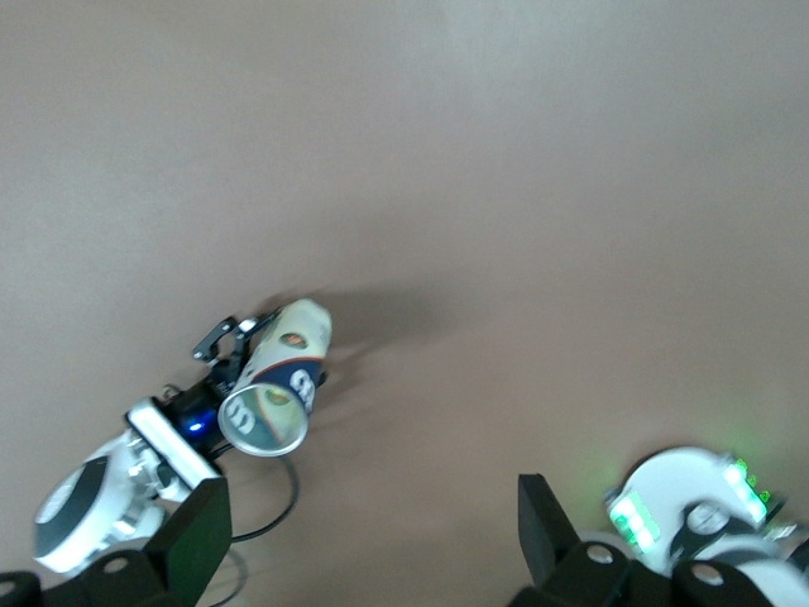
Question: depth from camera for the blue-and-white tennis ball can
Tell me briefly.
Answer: It's roughly 0.459m from the lens.

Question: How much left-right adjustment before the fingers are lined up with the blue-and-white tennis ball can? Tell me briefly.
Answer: Estimate: 0.119m to the left.

